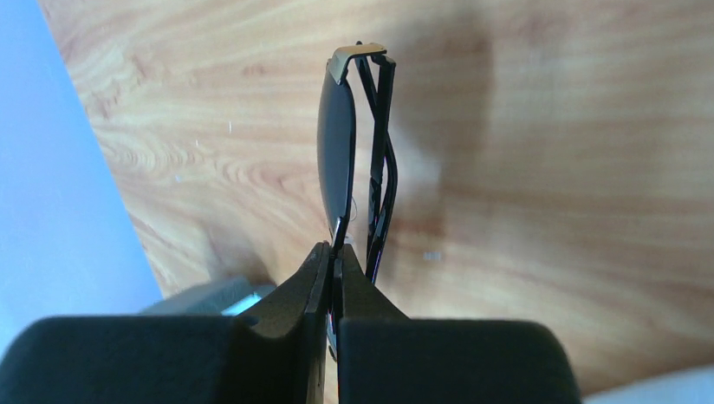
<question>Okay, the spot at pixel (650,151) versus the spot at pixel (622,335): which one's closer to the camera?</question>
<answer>The spot at pixel (650,151)</answer>
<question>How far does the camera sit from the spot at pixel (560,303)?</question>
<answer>14 cm</answer>
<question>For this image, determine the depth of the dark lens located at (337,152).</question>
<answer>13 cm</answer>
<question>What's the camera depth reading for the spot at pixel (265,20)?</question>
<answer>19 cm</answer>
